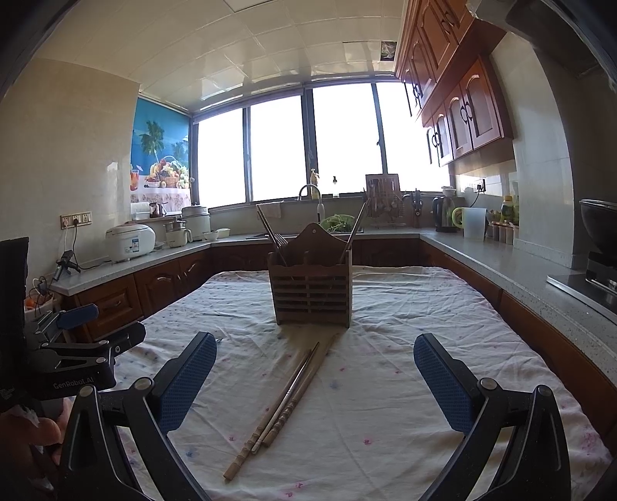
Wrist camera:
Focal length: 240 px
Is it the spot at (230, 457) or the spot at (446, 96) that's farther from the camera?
the spot at (446, 96)

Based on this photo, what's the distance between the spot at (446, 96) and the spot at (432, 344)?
1.618 metres

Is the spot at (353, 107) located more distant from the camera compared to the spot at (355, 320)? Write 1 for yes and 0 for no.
1

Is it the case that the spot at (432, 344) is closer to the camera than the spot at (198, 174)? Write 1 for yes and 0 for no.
1

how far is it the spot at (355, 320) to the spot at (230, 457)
0.335 metres

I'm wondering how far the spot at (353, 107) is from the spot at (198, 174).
1.798 metres

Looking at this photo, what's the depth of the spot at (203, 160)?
2.277 metres

